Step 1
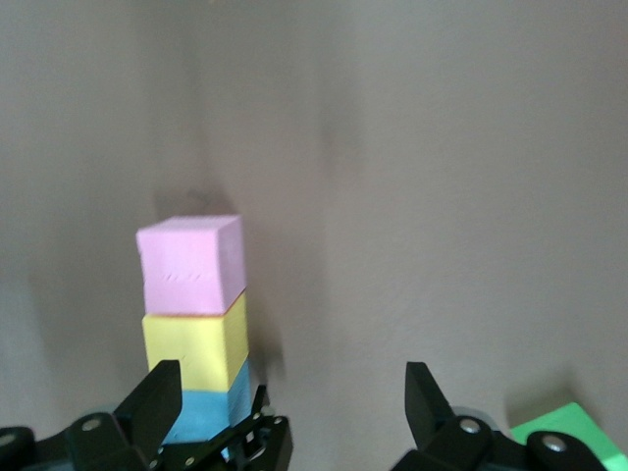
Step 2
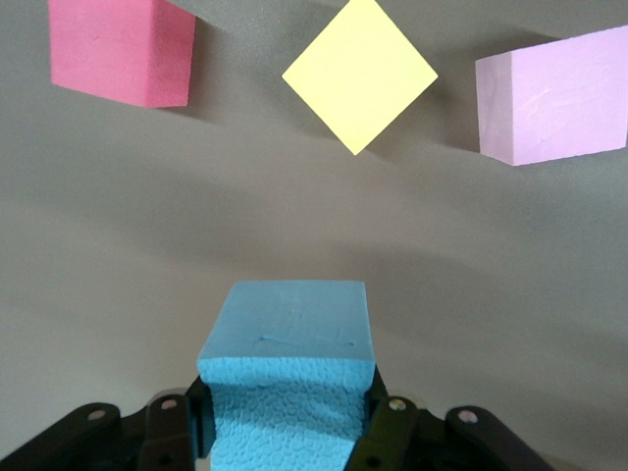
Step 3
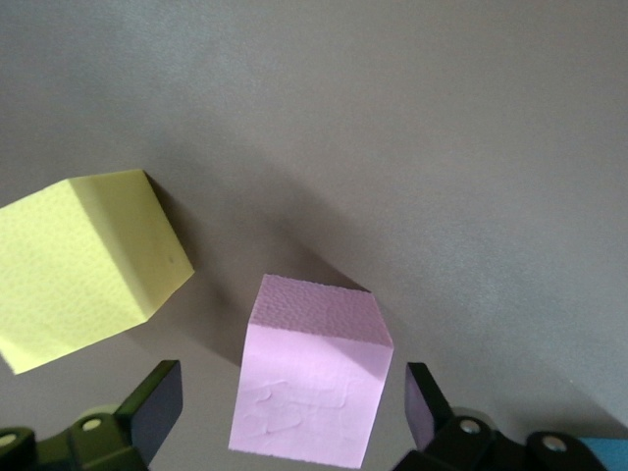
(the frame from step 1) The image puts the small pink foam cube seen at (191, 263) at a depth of eleven inches.
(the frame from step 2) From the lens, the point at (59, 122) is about eleven inches away.
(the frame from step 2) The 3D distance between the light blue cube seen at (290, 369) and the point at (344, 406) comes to one inch.
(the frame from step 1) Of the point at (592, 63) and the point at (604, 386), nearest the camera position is the point at (592, 63).
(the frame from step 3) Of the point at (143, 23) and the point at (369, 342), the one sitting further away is the point at (143, 23).
